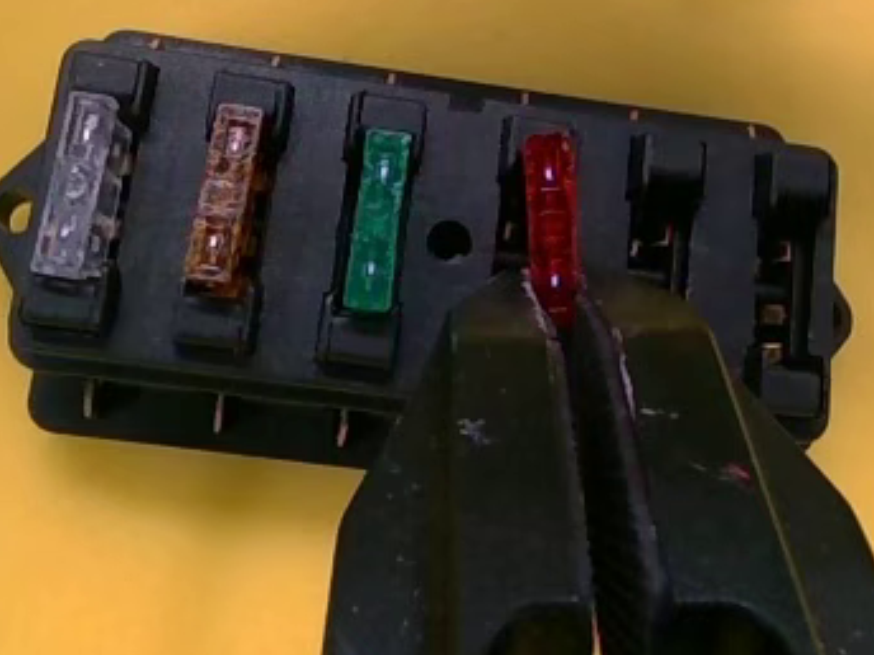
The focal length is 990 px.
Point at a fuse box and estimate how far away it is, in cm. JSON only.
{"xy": [237, 239], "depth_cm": 10.2}
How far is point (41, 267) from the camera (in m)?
0.100
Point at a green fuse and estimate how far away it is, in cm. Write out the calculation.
Position in the image: (382, 184)
Edges: (365, 314), (390, 132)
Apparent size = √((390 − 365)² + (314 − 132)²) = 184 px
True size ≈ 2.0 cm
Distance = focal length × true size / apparent size = 990 × 2.0 / 184 = 10.8 cm
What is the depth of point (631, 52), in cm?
14.5
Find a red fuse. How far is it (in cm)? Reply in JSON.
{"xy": [547, 153], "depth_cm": 10.8}
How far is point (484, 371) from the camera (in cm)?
7.3
